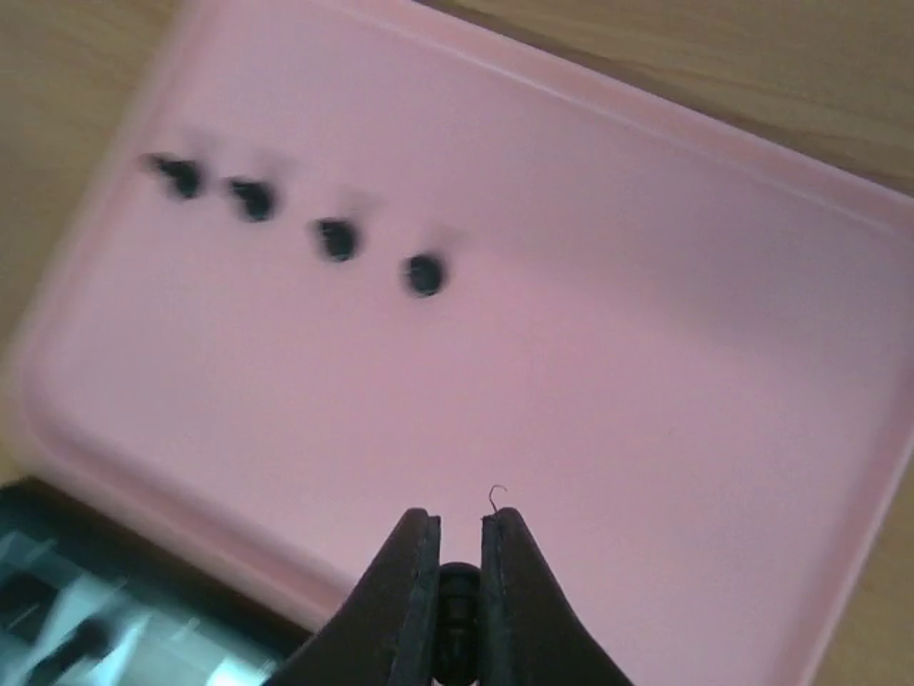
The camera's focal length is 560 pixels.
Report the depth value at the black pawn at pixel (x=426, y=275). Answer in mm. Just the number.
207
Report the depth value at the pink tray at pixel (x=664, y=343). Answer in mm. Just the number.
204
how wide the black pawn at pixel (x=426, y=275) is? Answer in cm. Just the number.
1.5
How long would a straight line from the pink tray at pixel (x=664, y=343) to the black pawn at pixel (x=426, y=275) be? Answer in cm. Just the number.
9.1
